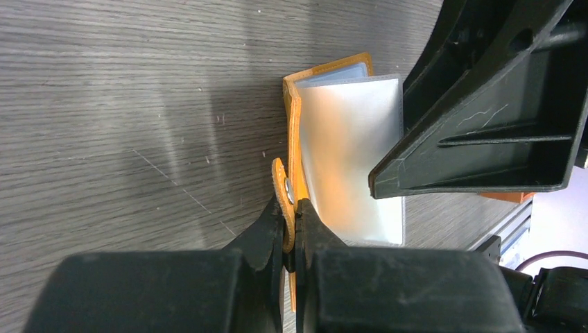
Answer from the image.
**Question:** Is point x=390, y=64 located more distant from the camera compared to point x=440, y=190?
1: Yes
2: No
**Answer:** 1

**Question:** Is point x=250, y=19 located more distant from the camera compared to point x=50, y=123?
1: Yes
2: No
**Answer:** 1

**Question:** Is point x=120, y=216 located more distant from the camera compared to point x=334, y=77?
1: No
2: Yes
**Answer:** 1

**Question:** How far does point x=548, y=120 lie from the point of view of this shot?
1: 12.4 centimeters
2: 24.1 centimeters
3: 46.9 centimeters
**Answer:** 1

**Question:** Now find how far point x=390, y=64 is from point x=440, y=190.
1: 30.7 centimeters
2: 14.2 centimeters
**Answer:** 2

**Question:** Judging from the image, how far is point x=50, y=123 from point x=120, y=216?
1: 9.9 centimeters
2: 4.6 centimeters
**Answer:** 2

